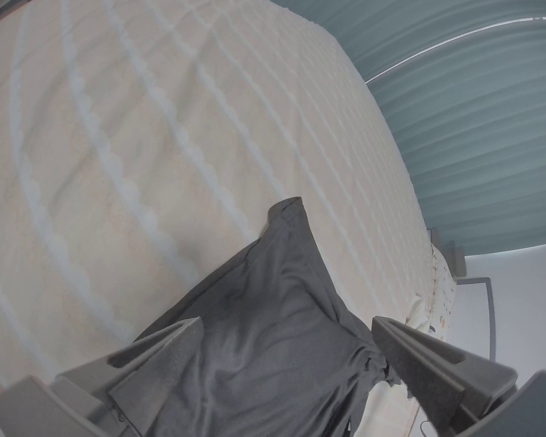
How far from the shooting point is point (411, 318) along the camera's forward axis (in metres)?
0.469

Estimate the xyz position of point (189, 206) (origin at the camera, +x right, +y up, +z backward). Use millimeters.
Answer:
(-79, 12, -169)

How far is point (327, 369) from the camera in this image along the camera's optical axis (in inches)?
8.77

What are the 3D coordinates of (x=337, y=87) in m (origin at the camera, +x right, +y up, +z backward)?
(0.198, 0.418, -0.497)

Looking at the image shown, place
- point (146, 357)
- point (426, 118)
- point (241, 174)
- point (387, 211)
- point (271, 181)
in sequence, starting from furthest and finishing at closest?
point (426, 118) > point (387, 211) > point (271, 181) > point (241, 174) > point (146, 357)

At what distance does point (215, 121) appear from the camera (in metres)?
0.204

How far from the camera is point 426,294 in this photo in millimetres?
732

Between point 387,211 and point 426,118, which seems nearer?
point 387,211

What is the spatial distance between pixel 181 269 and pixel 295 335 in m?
0.155

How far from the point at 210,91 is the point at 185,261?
20.7 centimetres

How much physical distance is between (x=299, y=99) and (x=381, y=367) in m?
0.599

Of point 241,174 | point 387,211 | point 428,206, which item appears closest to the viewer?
point 241,174

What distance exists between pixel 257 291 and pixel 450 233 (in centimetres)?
190.9

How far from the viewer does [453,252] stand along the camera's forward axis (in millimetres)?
1195

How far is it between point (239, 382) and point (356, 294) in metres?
0.256

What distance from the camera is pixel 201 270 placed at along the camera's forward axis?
16.2 cm

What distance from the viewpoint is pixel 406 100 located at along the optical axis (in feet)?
3.101

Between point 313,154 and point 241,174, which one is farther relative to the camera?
point 313,154

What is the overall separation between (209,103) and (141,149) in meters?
0.104

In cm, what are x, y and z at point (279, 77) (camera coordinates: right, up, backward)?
(1.0, 27.4, -30.9)

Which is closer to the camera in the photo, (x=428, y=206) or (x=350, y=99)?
(x=350, y=99)

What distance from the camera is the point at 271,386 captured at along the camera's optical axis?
0.163m

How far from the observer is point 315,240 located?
267 millimetres
